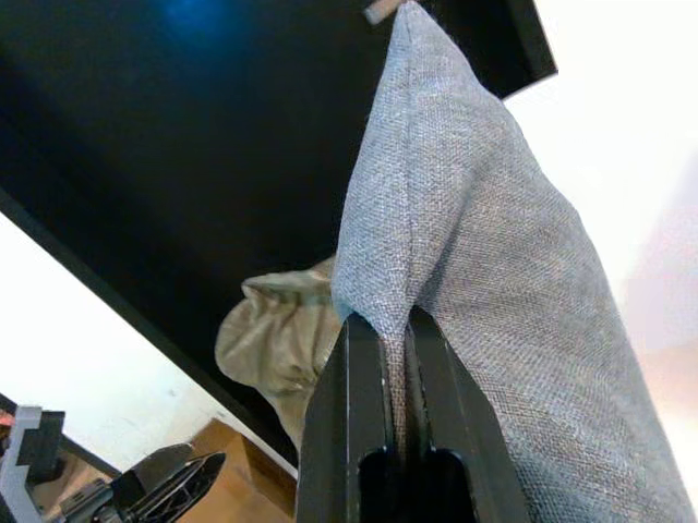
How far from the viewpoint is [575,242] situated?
0.450ft

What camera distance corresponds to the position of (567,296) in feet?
0.415

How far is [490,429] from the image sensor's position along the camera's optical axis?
0.069 m

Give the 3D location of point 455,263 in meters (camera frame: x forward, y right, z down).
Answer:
(0.117, 0.028, 0.002)

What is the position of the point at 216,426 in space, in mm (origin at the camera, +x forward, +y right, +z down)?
(869, -262, 332)

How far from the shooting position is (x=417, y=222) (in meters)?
0.102

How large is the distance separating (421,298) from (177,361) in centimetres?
76.7

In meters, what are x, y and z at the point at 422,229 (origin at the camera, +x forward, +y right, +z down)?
(0.101, 0.016, -0.006)

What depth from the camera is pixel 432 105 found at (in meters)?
0.125

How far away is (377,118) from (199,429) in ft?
2.908

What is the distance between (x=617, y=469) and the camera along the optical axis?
9.1 centimetres

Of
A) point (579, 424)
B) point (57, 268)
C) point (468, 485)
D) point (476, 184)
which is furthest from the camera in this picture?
point (57, 268)

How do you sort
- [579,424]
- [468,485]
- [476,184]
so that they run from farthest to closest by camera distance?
1. [476,184]
2. [579,424]
3. [468,485]

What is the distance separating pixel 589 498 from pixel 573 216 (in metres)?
0.085

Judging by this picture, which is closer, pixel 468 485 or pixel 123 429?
pixel 468 485

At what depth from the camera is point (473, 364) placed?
0.344 ft

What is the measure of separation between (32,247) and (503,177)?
2.493 ft

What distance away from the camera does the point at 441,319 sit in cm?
11.2

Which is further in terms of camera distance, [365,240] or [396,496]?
[365,240]

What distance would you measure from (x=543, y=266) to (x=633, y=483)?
0.057m

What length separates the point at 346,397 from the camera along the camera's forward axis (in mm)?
73

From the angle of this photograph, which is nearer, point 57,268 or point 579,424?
point 579,424
